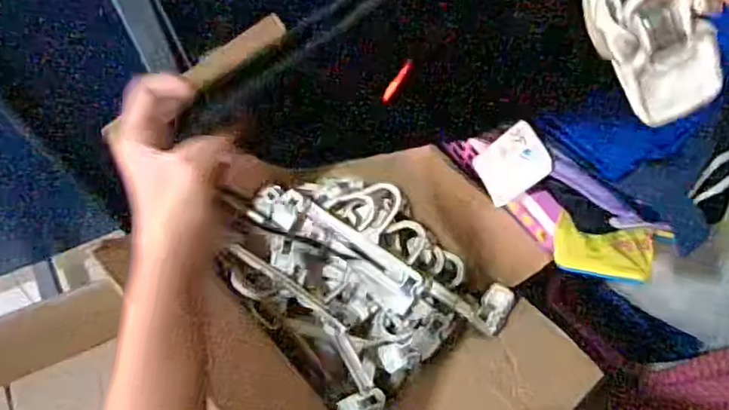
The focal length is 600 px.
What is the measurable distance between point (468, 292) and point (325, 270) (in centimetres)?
21.2

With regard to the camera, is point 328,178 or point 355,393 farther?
point 328,178

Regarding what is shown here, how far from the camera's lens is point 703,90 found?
228 mm

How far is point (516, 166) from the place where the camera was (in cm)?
53.3

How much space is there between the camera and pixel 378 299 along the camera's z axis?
0.820 m

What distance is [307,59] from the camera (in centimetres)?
69.5

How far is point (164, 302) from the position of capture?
366 mm

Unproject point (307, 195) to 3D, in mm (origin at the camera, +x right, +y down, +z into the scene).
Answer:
(-83, -14, 873)

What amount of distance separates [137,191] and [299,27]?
38.2cm

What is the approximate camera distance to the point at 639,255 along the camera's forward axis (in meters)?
0.521

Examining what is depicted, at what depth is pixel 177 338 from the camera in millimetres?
379

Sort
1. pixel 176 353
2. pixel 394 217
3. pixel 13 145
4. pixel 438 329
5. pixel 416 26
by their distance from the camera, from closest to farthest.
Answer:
1. pixel 176 353
2. pixel 416 26
3. pixel 438 329
4. pixel 394 217
5. pixel 13 145

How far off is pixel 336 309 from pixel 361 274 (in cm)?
6.8

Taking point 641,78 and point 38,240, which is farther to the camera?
point 38,240

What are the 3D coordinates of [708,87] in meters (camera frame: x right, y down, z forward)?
(0.131, -0.045, 0.227)

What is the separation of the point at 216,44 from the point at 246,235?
0.283 metres

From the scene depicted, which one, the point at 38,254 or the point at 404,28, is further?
the point at 38,254

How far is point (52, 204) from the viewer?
4.321 feet

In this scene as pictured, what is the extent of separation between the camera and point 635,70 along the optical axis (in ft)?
0.724

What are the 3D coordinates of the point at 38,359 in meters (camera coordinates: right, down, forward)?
(-0.720, 0.342, 1.316)

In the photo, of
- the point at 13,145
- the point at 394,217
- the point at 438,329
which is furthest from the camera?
the point at 13,145

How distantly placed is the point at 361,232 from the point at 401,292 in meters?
0.100

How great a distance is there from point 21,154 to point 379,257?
2.859 feet
